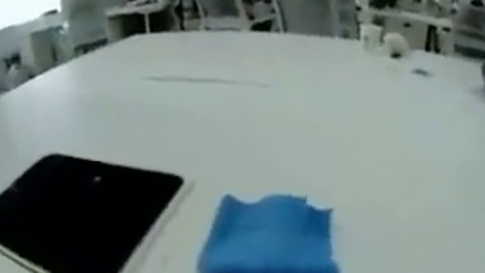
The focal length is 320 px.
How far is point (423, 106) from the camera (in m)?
0.51
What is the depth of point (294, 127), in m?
0.43
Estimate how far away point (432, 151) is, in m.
0.38
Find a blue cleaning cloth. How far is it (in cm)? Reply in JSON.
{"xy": [266, 246], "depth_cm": 22.6}
